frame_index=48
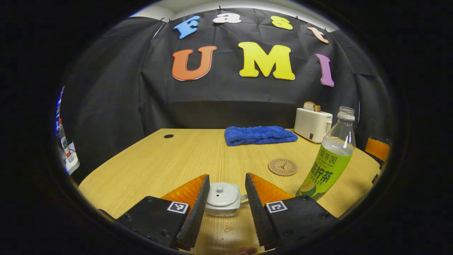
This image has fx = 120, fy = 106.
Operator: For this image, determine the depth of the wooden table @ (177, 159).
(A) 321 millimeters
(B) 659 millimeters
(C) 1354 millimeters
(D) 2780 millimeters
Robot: (A) 321 millimeters
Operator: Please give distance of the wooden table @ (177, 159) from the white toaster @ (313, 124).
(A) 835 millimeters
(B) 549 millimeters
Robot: (B) 549 millimeters
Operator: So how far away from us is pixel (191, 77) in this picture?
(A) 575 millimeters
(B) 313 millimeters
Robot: (A) 575 millimeters
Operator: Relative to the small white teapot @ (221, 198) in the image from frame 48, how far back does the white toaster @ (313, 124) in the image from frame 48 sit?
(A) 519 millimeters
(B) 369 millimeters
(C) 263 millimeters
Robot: (C) 263 millimeters
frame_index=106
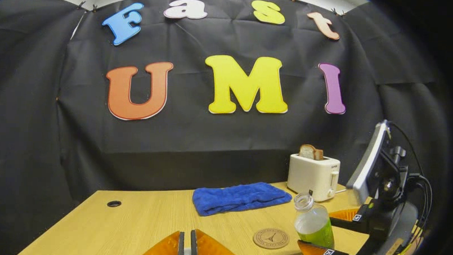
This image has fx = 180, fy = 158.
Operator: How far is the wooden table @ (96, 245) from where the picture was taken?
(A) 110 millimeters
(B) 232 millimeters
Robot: (B) 232 millimeters
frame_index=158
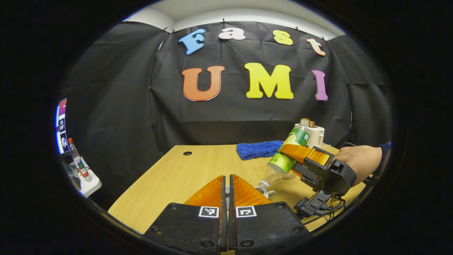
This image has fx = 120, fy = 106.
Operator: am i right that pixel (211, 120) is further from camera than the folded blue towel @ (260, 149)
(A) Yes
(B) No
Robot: (A) Yes
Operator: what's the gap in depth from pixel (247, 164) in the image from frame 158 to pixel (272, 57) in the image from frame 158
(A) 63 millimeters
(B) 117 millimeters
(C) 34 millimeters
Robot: (B) 117 millimeters
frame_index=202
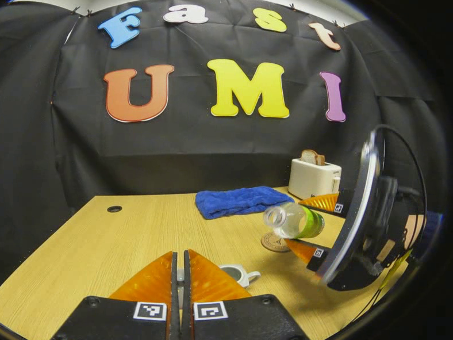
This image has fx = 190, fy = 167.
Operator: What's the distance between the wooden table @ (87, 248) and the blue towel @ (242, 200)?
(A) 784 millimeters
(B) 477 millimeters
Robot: (B) 477 millimeters
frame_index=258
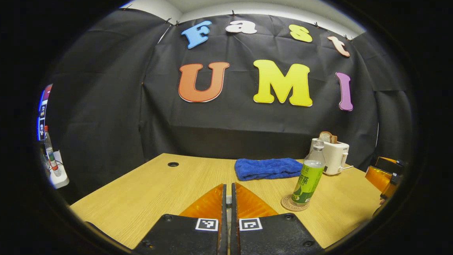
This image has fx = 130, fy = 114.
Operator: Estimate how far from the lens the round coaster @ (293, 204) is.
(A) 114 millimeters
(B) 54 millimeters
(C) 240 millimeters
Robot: (C) 240 millimeters
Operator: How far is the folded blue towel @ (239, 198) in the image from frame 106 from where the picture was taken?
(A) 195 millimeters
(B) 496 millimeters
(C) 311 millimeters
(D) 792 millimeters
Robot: (B) 496 millimeters
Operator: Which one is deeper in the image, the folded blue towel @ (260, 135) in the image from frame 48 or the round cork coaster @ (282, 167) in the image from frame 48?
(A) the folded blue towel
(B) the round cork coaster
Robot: (A) the folded blue towel
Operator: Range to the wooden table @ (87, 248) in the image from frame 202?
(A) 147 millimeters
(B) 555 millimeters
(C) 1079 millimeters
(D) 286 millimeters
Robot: (D) 286 millimeters
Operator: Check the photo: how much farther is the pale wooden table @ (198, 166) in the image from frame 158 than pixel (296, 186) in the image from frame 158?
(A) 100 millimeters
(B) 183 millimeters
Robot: (B) 183 millimeters
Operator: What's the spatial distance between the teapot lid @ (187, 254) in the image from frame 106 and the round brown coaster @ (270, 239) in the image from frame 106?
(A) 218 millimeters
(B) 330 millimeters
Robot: (B) 330 millimeters
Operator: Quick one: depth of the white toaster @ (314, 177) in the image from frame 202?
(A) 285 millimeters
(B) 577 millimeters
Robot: (B) 577 millimeters
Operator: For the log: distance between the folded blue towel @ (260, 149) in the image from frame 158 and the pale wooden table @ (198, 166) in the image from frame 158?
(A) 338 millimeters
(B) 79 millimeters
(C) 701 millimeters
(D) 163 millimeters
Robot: (A) 338 millimeters
